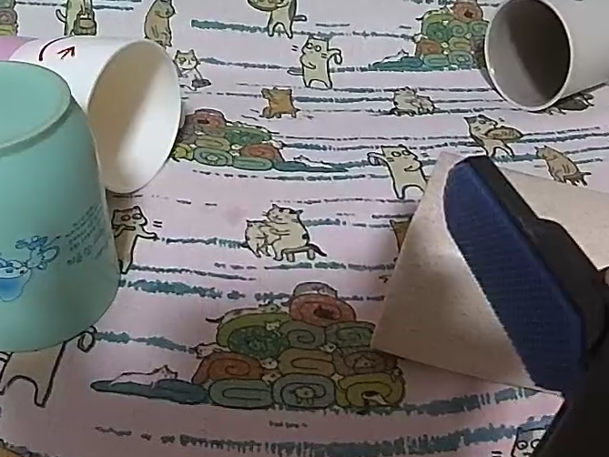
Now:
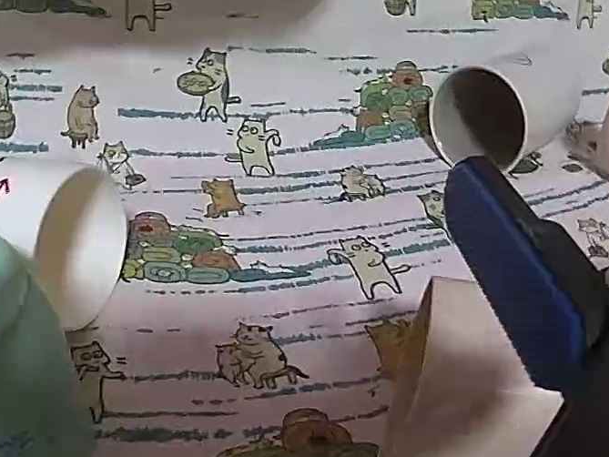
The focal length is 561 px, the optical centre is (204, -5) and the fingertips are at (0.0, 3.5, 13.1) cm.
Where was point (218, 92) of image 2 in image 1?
[286, 9]
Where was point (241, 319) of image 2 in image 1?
[275, 201]
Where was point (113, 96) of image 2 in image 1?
[188, 8]
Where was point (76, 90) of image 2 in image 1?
[153, 1]
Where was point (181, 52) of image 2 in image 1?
out of view
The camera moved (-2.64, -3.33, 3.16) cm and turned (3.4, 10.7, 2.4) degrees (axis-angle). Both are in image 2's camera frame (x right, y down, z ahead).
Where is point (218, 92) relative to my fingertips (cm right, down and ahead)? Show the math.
Same point in image 1: (286, 9)
Lens distortion: small
Without the rotation = (286, 9) rotated by (-3.4, -10.7, -2.4) degrees = (182, 41)
Disparity in y = 41 - 92 = -51 px
Pixels from centre = 41 - (-5) = 46 px
Depth = (focal length × move down - pixels from centre × move ahead) / disparity = (561 × (-3.33) - 46 × 3.16) / (-51) = (-1868.13 - 145.36) / (-51) = -2013.49 / (-51) = 39.5 cm
Right of the camera = (x - centre x) × depth / focal length = (218 - 204) × 39.5 / 561 = 1.0 cm
Down from the camera = (y - centre y) × depth / focal length = (92 - (-5)) × 39.5 / 561 = 6.8 cm
From the fingertips = (right, down, depth) - fingertips = (1.0, 6.8, 39.5) - (0.0, 3.5, 13.1) = (1.0, 3.3, 26.4) cm
If I closed now, would that point be between the fingertips? no
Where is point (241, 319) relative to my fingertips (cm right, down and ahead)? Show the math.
Same point in image 1: (275, 201)
Lens distortion: too large to triangulate
Depth by eye ≈ 23.2 cm
Right of the camera ≈ 1.8 cm
Down from the camera ≈ 15.3 cm
From the fingertips = (right, down, depth) - fingertips = (1.8, 15.3, 23.2) - (0.0, 3.5, 13.1) = (1.8, 11.8, 10.1) cm
If I closed now, would that point be between the fingertips? no
